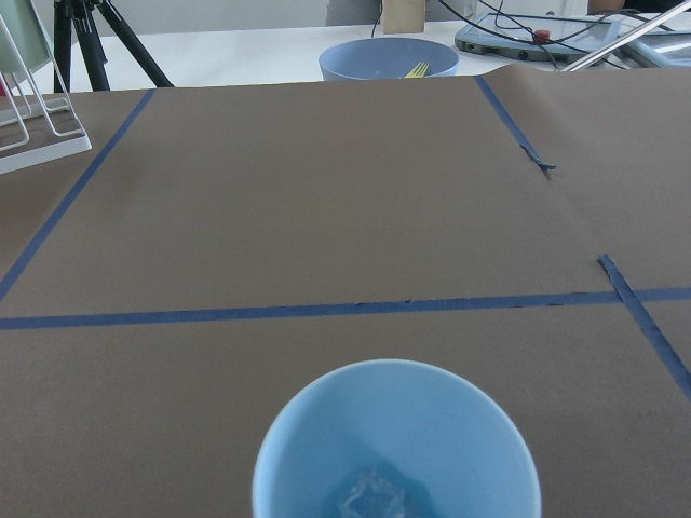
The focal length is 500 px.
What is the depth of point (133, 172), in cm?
45.3
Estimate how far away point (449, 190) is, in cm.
41.1
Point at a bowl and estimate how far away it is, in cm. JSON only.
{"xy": [373, 58], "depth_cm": 77.4}
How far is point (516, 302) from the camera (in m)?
0.307
